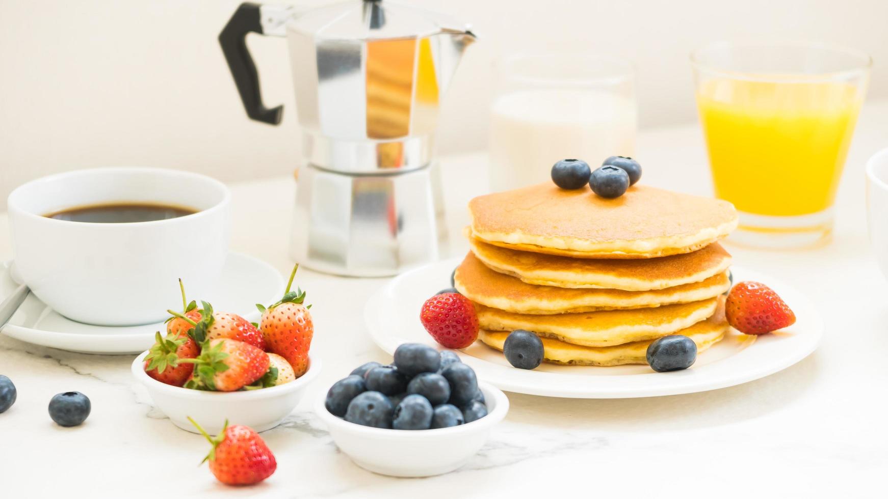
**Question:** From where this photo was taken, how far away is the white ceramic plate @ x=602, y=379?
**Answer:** 63.9 cm

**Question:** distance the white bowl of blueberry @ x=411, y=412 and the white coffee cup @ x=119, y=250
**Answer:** 17.6 cm

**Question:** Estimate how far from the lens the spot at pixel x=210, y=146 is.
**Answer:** 98.2 cm

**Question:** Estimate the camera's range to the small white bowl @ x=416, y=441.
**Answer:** 56.4 cm

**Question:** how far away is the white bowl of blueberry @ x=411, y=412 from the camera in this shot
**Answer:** 56.5 cm

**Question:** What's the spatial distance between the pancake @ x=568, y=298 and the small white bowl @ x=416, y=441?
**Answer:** 13.2 cm

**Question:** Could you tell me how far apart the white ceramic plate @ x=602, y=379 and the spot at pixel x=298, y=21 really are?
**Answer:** 26.7 cm

